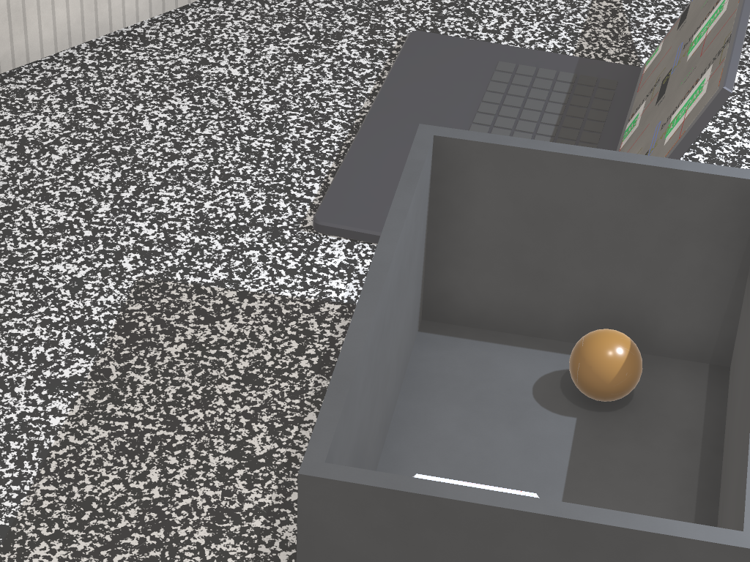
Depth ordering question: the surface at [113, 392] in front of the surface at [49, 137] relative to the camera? Yes.
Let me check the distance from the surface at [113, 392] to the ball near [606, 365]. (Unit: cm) 36 cm.
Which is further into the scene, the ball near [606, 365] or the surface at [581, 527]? The ball near [606, 365].
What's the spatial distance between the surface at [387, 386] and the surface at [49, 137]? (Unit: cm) 49 cm.
